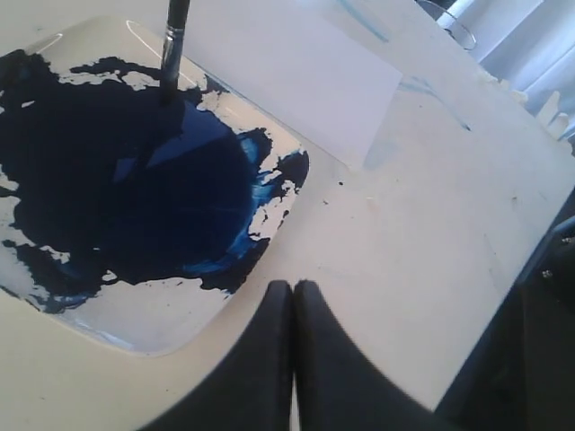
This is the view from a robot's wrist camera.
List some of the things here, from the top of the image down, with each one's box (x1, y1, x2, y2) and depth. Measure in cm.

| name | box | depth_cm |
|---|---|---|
| white paper sheet | [185, 0, 401, 167] | 49.3 |
| white tray | [0, 18, 308, 355] | 31.0 |

